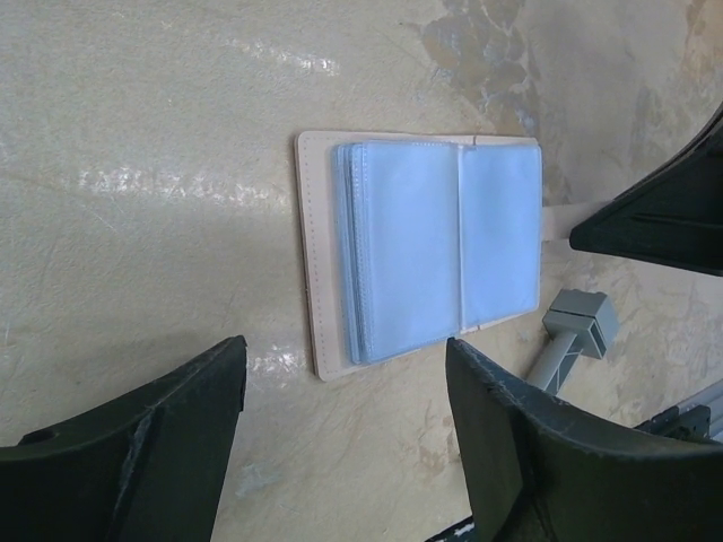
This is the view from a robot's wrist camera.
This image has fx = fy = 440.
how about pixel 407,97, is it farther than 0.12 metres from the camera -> yep
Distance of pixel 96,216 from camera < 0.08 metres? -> nope
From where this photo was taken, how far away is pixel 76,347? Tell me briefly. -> In camera coordinates, pixel 76,347 has a depth of 0.136 metres.
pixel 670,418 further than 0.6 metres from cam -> nope
